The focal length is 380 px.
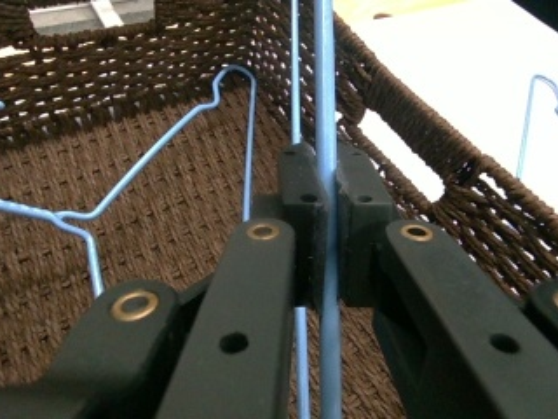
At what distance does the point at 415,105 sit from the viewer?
220 millimetres

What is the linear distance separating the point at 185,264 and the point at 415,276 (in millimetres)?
205

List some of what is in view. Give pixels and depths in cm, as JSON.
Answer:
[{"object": "basket floor", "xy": [168, 227], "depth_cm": 26.5}]

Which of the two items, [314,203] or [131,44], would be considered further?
[131,44]

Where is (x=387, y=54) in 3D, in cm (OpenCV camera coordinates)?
(13.2, -18.7, 45.3)

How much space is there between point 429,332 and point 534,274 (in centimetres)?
17.4

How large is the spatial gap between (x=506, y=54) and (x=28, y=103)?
56.5 cm

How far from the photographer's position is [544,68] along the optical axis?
505mm

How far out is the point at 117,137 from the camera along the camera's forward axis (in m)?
0.301

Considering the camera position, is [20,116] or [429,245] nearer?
[429,245]

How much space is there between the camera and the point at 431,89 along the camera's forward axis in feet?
1.402

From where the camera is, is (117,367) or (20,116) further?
(20,116)

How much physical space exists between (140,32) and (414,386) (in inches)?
11.84

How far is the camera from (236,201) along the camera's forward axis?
11.31 inches

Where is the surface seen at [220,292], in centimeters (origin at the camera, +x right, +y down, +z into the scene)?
(-1.0, 1.4, 6.3)

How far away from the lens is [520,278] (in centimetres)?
20.0

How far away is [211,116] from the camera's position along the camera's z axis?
332 mm

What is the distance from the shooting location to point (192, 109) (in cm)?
30.3
